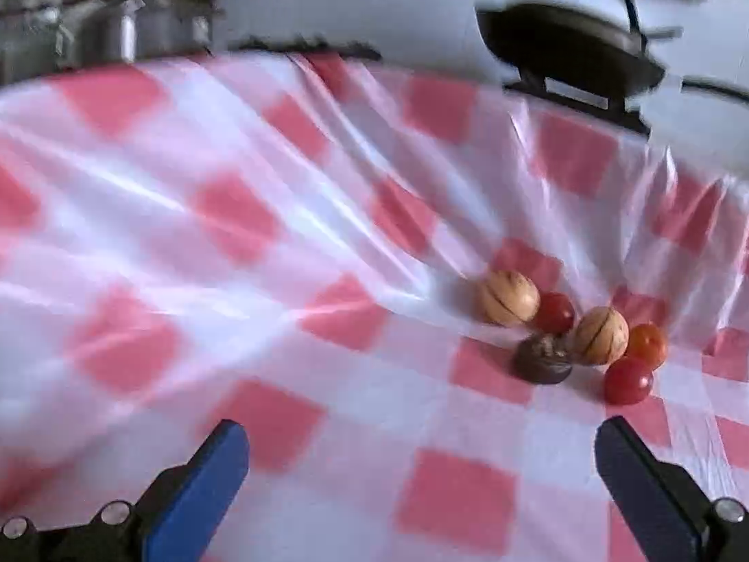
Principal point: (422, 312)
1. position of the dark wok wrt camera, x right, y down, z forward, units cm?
(18.7, -33.4, 45.0)
